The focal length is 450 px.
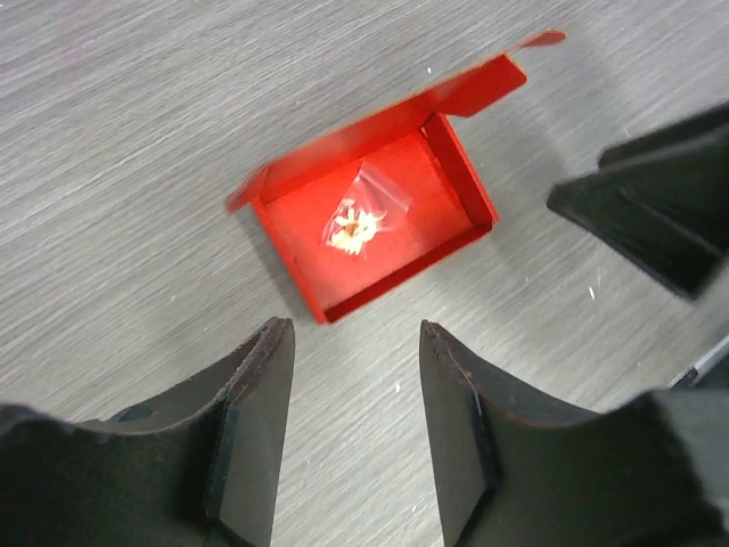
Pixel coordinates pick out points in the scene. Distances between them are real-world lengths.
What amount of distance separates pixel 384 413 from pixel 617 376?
0.178 meters

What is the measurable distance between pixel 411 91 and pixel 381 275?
0.409ft

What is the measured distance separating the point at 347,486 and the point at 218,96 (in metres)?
0.250

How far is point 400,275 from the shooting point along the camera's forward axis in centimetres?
28.0

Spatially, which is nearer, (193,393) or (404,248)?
(193,393)

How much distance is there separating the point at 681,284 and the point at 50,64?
0.337 metres

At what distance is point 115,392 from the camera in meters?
0.248

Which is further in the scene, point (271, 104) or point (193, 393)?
point (271, 104)

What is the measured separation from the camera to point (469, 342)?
0.298m

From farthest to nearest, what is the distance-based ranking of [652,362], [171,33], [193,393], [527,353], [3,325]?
[652,362], [527,353], [171,33], [3,325], [193,393]

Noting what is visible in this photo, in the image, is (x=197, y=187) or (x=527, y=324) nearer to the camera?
(x=197, y=187)

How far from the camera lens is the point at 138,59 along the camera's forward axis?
258 millimetres

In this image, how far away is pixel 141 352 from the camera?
252mm

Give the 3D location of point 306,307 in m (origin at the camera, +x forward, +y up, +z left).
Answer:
(0.275, -0.019, 0.036)

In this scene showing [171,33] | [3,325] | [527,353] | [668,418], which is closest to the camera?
[668,418]

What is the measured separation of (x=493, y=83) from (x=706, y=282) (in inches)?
5.09

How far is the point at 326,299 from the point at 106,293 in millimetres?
124

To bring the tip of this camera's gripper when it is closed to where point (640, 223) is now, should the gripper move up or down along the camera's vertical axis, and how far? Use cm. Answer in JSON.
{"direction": "up", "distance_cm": 4.1}

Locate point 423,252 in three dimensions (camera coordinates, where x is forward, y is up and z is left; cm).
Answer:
(29.2, 1.5, -3.8)

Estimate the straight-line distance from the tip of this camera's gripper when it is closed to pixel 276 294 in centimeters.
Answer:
13.2

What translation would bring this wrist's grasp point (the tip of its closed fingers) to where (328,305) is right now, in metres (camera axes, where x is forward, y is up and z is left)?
(0.127, 0.000, 0.019)

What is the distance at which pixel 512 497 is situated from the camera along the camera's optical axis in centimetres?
6.3

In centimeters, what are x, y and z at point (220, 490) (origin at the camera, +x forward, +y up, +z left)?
(7.2, -3.5, 2.3)

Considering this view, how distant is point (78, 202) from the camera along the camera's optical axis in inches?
9.74

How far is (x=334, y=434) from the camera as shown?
0.275 m

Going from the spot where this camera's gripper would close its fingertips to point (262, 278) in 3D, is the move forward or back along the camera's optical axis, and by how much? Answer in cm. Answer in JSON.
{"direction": "forward", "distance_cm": 12.0}

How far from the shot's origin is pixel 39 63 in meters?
0.246
